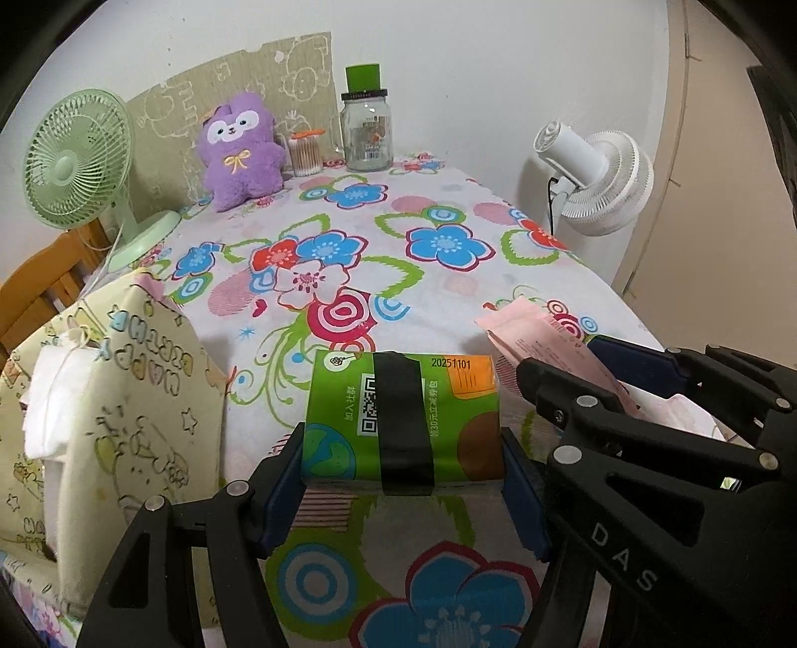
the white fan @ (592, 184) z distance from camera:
503 millimeters
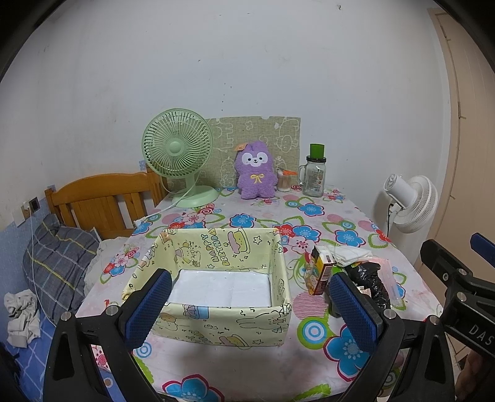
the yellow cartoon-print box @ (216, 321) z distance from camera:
175 millimeters
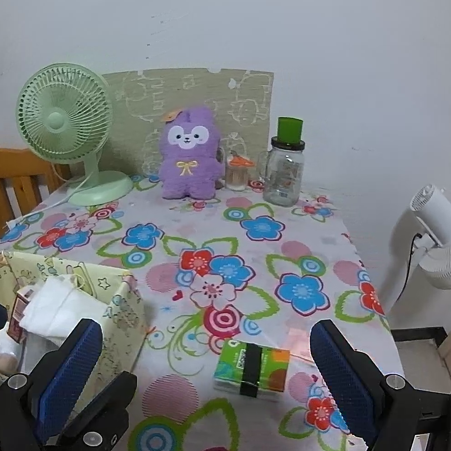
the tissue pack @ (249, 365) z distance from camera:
262 millimeters
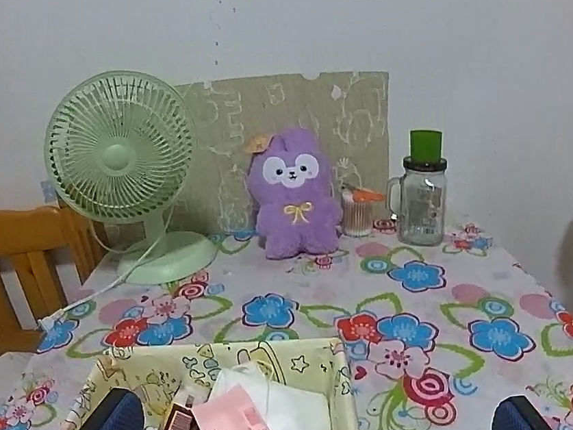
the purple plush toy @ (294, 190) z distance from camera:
653 millimeters
